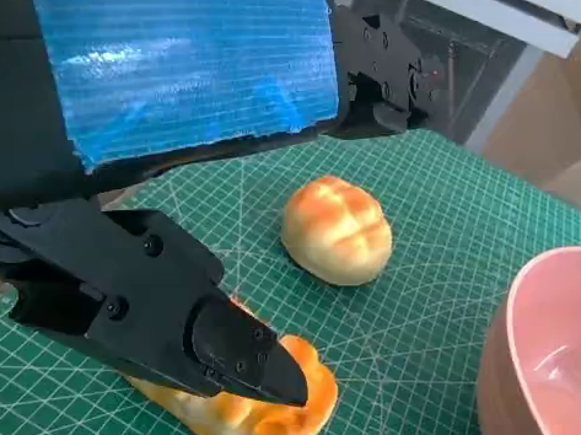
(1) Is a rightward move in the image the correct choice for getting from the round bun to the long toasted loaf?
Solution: No.
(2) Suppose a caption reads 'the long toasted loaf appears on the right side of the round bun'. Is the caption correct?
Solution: No.
